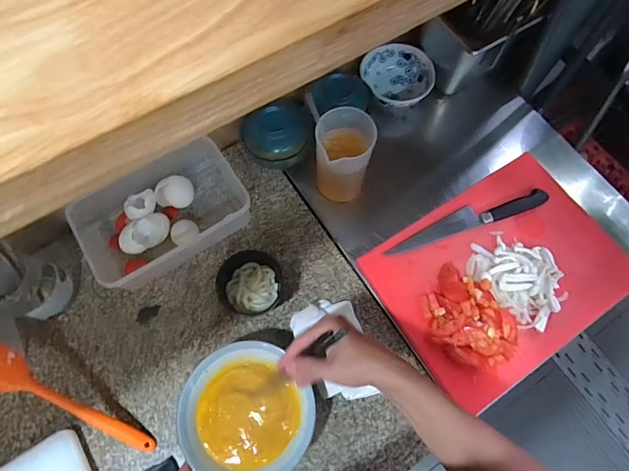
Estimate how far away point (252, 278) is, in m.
0.57
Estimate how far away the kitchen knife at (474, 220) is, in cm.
63.2
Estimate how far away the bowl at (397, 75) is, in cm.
74.6
